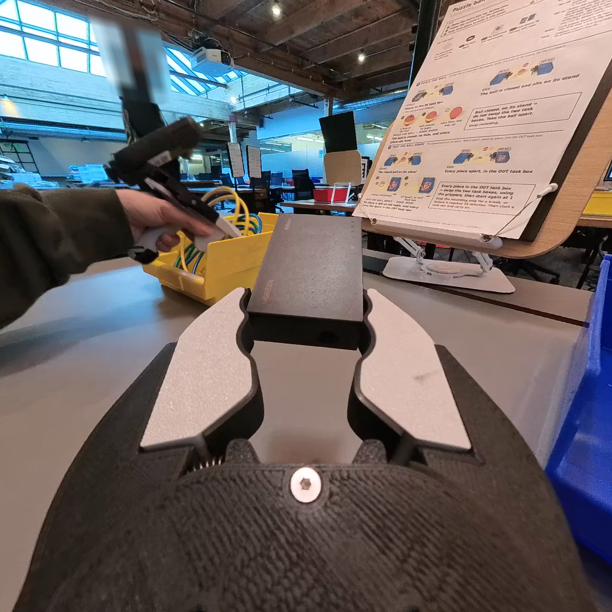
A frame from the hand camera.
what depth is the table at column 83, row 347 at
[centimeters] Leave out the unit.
29.8

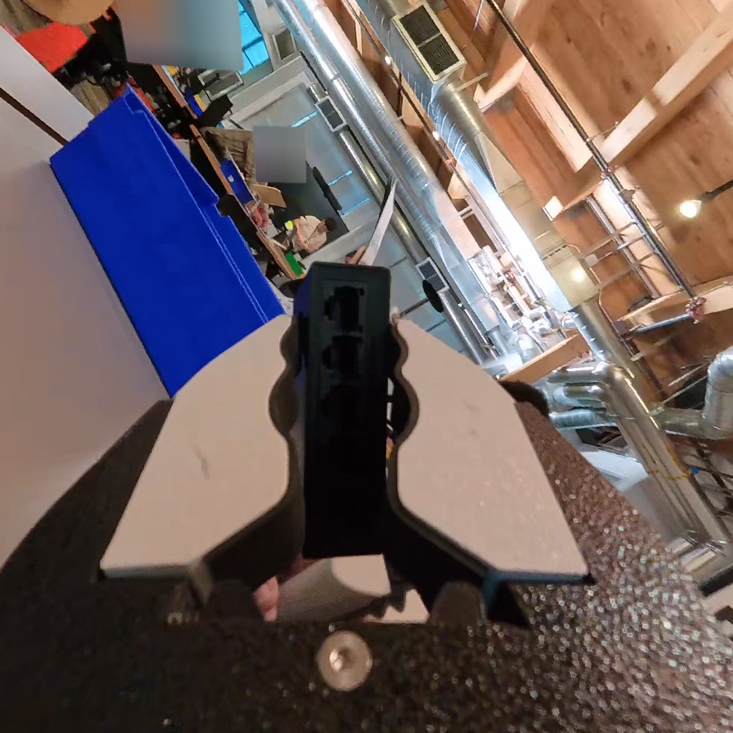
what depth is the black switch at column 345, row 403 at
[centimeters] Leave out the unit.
12.4

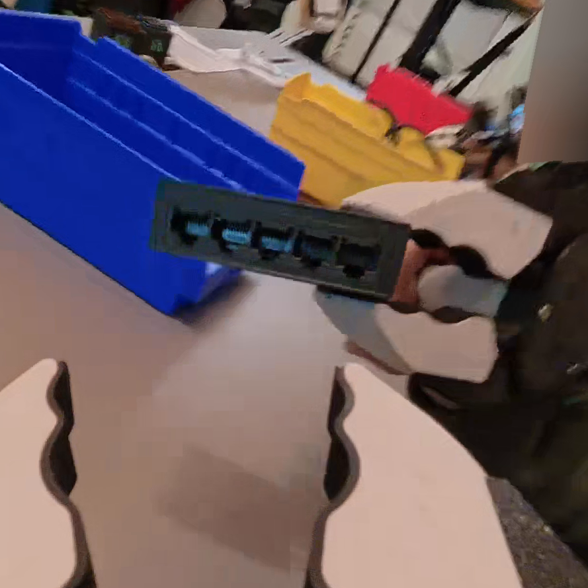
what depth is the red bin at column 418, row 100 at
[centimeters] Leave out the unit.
176.5

